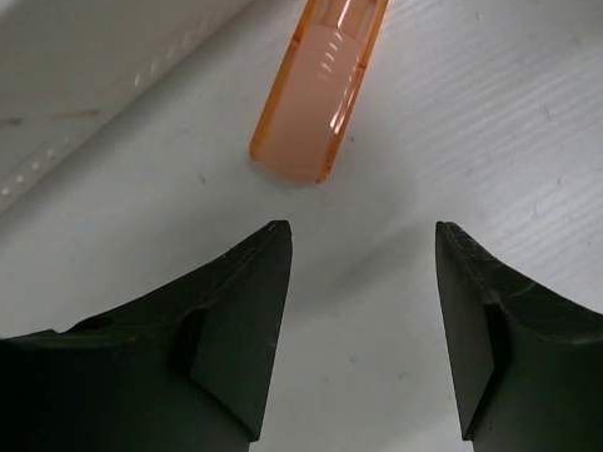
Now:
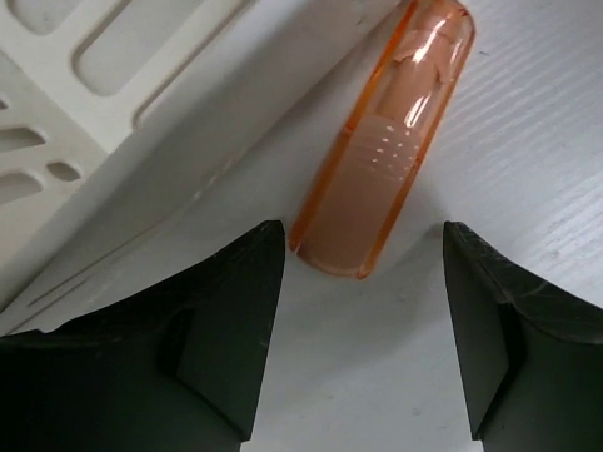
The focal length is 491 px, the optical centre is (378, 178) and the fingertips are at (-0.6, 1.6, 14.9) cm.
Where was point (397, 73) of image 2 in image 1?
out of view
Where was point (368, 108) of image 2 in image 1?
[312, 19]
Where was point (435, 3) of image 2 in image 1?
out of view
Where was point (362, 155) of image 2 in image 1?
[310, 64]
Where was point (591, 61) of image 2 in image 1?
out of view
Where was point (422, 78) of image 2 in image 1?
out of view
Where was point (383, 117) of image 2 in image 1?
[328, 26]
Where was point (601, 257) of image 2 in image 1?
[511, 175]
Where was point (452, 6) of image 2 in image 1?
out of view
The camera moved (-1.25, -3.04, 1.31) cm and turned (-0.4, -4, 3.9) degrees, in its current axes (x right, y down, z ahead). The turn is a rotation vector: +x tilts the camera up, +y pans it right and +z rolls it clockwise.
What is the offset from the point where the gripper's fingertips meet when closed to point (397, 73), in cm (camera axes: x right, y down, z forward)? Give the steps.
Same point in image 1: out of view, so can't triangulate
Depth: about 13.2 cm
Right of the camera = (x - centre x) * depth / focal length = (397 - 378) * 13.2 / 491 = 0.5 cm
Down from the camera = (y - centre y) * depth / focal length = (73 - 178) * 13.2 / 491 = -2.8 cm
Offset = (right, down, depth) - fingertips = (0.5, -2.8, 13.2) - (-0.6, 1.6, 14.9) = (1.1, -4.4, -1.7) cm
Between the fingers? no
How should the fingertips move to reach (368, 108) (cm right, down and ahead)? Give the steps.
Same point in image 1: (312, 19)
Lens distortion: small
Without the rotation = (312, 19) rotated by (0.4, 4, -3.9) degrees = (336, 20)
Shift in y = 20 - 108 = -88 px
Pixels from centre = 20 - 178 = -158 px
Depth = (focal length * move down - pixels from centre * move ahead) / shift = (491 * (-3.04) - (-158) * 1.31) / (-88) = (-1492.64 - (-206.98)) / (-88) = -1285.66 / (-88) = 14.6 cm
Right of the camera = (x - centre x) * depth / focal length = (368 - 378) * 14.6 / 491 = -0.3 cm
Down from the camera = (y - centre y) * depth / focal length = (108 - 178) * 14.6 / 491 = -2.1 cm
Offset = (right, down, depth) - fingertips = (-0.3, -2.1, 14.6) - (-0.6, 1.6, 14.9) = (0.3, -3.7, -0.3) cm
Between the fingers? no
